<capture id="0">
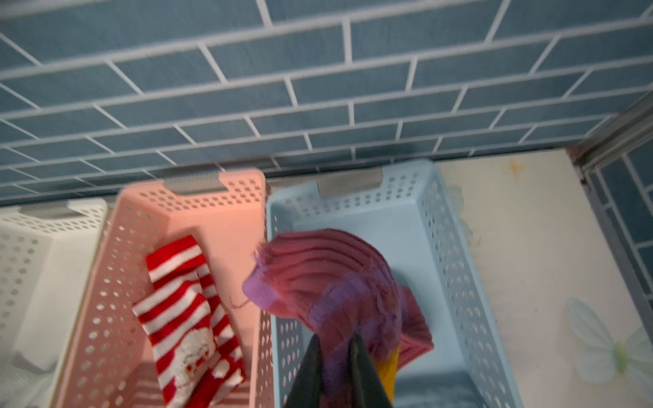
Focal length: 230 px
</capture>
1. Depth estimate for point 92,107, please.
Around 10.2 inches.
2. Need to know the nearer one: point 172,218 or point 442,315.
Point 442,315.
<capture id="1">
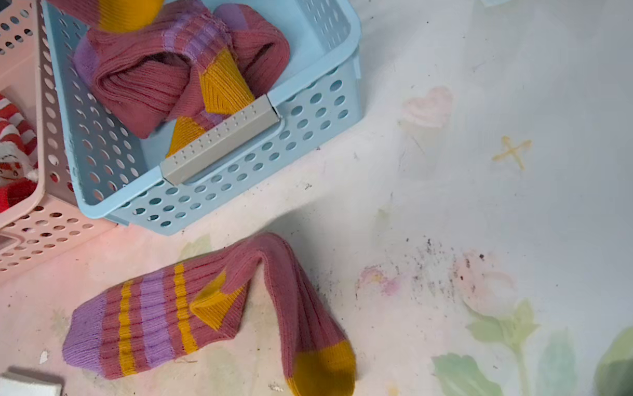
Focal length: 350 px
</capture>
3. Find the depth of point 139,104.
Around 12.1 inches.
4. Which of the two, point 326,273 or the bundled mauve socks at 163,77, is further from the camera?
The bundled mauve socks at 163,77.
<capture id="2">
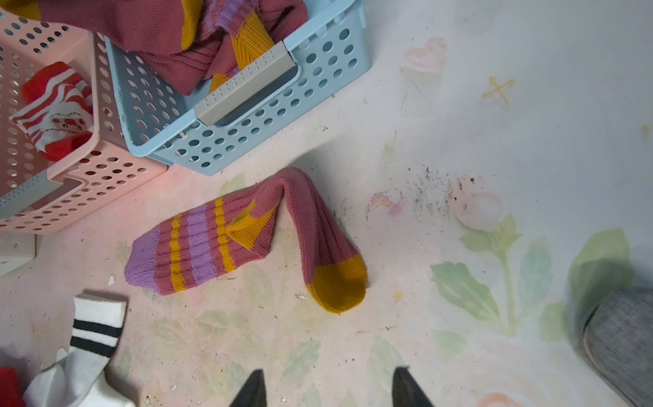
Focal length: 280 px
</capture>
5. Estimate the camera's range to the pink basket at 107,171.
Around 11.2 inches.
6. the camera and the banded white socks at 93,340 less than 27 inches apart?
Yes.
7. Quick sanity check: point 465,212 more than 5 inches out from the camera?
Yes.
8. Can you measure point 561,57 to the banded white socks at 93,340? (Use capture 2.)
Around 20.0 inches.
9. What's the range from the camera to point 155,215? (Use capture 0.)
Around 14.2 inches.
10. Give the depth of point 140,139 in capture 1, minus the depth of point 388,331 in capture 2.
4.1 inches.
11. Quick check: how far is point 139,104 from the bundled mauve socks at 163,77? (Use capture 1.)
Around 1.2 inches.
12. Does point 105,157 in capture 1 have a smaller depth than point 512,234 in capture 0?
Yes.
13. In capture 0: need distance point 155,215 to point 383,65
Around 15.0 inches.
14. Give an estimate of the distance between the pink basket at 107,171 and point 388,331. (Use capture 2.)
Around 12.1 inches.
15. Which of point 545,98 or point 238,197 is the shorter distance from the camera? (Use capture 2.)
Point 545,98.
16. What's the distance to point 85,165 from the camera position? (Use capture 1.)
Around 10.0 inches.
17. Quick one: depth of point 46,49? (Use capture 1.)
Around 12.5 inches.
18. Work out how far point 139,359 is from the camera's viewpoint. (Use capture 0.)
Around 12.5 inches.
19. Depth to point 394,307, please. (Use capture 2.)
Around 8.7 inches.
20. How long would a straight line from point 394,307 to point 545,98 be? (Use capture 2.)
Around 7.6 inches.
